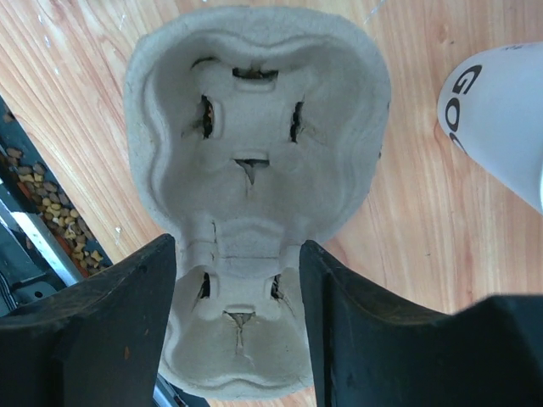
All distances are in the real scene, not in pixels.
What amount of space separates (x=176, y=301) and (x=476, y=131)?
182mm

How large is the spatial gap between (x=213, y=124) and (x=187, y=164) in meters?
0.027

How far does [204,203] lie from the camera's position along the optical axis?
17.8 centimetres

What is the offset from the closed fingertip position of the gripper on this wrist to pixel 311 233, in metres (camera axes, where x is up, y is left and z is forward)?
(0.003, -0.034, 0.029)

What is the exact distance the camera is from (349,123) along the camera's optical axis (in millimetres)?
154

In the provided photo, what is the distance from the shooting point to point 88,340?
0.071 metres

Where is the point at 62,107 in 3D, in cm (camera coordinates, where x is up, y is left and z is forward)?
(6.0, 13.0, 21.7)

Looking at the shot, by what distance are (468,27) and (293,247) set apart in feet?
0.556

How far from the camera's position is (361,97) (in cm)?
14.8

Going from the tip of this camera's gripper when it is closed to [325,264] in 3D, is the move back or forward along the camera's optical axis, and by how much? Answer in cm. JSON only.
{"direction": "back", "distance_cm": 4.0}

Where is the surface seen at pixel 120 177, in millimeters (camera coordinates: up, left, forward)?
(18, 102, 240)

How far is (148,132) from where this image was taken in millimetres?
143

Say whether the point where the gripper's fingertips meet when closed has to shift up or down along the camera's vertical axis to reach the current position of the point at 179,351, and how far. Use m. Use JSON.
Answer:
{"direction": "down", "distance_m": 0.070}

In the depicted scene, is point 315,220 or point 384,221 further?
point 384,221

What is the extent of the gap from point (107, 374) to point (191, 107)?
121 mm

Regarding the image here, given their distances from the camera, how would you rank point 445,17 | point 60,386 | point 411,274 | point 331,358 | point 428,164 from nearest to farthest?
point 60,386 < point 331,358 < point 445,17 < point 428,164 < point 411,274

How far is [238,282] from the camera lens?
0.775 feet

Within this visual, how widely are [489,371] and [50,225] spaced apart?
0.296 m

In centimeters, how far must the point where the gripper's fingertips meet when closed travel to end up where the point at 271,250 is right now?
3.2

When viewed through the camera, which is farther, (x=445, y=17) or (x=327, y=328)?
(x=445, y=17)

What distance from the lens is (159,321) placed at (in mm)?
124

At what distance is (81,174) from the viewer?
23.7 centimetres

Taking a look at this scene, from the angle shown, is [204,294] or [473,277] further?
[473,277]

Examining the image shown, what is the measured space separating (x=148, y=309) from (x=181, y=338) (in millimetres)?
110

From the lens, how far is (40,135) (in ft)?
0.732

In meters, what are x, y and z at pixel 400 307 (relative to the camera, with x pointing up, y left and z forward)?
(-0.022, -0.027, 0.079)

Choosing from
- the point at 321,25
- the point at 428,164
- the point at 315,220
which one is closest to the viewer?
the point at 321,25
